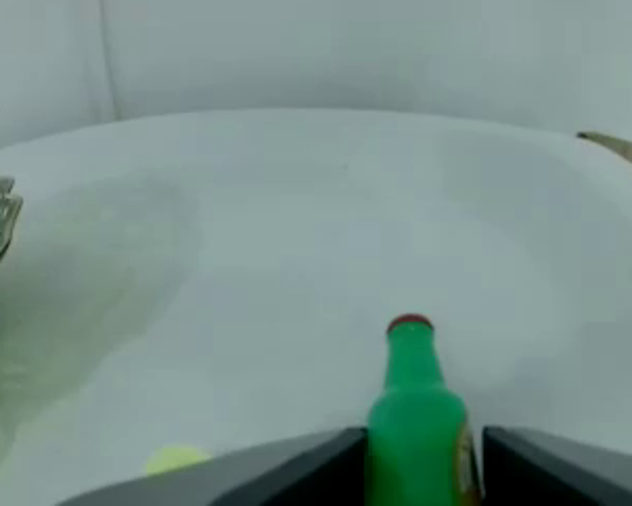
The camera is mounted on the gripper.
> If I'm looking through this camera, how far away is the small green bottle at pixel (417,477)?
Roughly 7.3 centimeters
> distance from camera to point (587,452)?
Roughly 4.8 centimeters
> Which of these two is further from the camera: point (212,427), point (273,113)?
Point (273,113)
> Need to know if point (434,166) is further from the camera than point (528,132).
No
